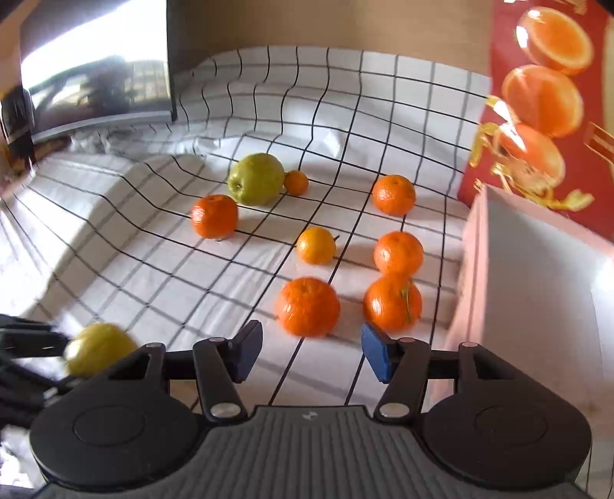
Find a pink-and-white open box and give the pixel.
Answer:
[537, 276]

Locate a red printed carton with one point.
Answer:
[548, 96]

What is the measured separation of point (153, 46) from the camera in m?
0.24

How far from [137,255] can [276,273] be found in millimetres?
160

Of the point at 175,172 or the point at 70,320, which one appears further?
the point at 175,172

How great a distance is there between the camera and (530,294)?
22.0cm

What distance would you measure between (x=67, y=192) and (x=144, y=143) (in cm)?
18.1

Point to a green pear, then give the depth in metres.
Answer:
(256, 179), 0.282 metres

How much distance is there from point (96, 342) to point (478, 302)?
23.8 cm

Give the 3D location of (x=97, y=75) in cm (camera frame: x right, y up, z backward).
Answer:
(-35.7, 30.8, -30.5)

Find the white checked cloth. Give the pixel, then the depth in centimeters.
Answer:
(172, 269), 25.7 centimeters

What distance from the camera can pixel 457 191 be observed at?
32.4 cm

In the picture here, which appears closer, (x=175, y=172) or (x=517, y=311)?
(x=517, y=311)

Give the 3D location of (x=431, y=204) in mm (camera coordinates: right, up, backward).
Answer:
(147, 65, -321)

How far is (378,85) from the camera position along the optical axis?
319mm

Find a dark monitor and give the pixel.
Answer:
(96, 77)

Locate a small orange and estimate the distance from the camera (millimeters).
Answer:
(295, 182), 321 millimeters

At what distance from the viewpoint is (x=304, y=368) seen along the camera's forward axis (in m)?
0.19

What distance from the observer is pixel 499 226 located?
0.814 ft

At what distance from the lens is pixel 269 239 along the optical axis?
282mm

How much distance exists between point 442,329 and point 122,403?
0.714 feet

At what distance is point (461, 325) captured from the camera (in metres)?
0.17

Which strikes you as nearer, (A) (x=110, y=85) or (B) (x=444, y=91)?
(B) (x=444, y=91)
